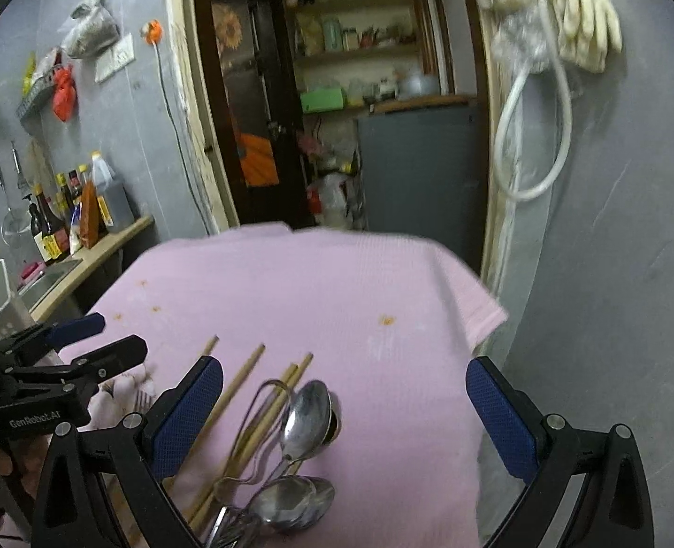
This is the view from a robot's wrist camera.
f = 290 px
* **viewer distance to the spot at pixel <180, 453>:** 7 centimetres
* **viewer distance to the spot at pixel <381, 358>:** 22 centimetres
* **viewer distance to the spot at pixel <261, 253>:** 36 centimetres
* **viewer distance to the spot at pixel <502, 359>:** 86 centimetres
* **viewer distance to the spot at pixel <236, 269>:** 34 centimetres
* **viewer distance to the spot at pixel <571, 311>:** 47 centimetres
